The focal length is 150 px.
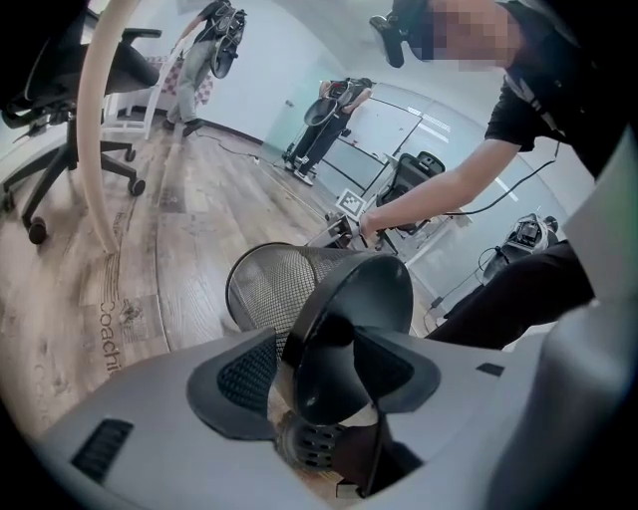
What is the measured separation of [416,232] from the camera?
147.4 cm

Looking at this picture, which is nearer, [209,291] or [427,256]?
[209,291]

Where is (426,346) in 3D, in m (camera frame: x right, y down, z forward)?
(0.048, 0.038, 0.051)

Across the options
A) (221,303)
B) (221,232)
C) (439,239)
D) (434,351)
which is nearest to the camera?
(434,351)

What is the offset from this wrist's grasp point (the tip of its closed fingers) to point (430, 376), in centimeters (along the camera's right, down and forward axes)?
(3.1, -1.3, -7.4)

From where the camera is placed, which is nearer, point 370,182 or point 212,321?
point 212,321

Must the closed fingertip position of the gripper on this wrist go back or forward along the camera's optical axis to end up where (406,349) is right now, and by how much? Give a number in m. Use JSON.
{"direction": "back", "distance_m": 0.058}

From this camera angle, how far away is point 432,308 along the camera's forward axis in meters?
1.238

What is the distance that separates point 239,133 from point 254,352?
3.194 m

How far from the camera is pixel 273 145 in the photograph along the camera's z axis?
8.081 feet

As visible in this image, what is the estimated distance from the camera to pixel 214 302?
313 mm

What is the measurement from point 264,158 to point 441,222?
7.375 ft

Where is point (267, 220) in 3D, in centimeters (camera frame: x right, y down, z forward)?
(-23.2, -18.0, 70.4)

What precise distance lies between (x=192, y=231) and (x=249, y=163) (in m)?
1.179

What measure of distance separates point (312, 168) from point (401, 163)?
67.47 inches

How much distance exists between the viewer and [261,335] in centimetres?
7.1

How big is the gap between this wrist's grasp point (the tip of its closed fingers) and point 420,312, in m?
1.296

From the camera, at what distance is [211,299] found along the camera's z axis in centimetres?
31.3

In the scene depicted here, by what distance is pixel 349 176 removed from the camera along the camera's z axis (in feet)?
6.300

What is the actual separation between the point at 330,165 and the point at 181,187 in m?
2.071

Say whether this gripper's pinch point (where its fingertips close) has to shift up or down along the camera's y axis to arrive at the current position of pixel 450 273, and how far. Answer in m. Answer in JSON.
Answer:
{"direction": "down", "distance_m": 0.144}

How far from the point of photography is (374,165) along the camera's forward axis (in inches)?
66.40

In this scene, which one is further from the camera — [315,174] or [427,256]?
[315,174]

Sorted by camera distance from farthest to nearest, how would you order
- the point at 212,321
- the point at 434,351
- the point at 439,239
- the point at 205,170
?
1. the point at 439,239
2. the point at 205,170
3. the point at 212,321
4. the point at 434,351

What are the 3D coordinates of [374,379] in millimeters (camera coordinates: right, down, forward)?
(33, 68, 67)

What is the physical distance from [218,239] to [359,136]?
7.393ft

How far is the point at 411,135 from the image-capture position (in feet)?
4.470
